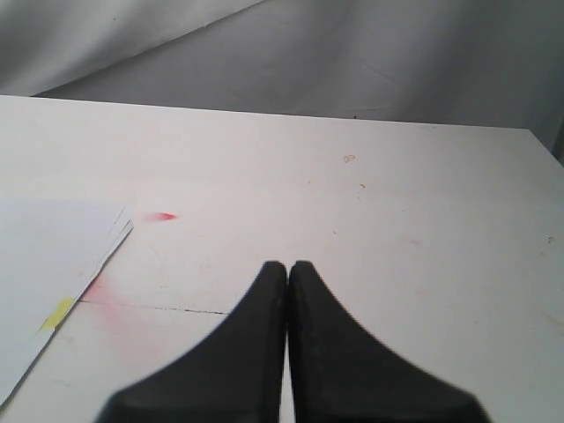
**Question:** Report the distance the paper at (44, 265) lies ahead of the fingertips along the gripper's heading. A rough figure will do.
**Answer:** Something like 9in.

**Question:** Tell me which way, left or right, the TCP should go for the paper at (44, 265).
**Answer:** Should be left.

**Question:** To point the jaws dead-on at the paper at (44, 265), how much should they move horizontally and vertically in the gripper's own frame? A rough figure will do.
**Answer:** The gripper should go 8in to the left and 4in down.

